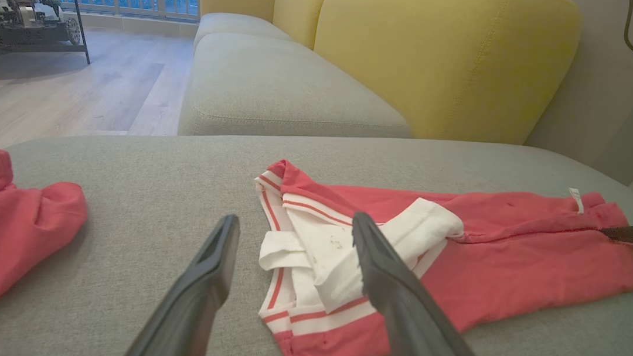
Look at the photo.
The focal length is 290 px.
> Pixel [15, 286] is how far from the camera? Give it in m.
Roughly 0.164 m from the viewpoint.
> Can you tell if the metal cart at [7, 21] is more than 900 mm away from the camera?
yes
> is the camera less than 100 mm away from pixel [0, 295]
no
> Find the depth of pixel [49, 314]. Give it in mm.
Its depth is about 155 mm.
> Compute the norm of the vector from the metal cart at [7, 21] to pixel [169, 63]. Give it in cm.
Close to 122.8 cm.
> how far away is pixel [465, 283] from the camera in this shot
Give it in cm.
Roughly 23.1 cm.
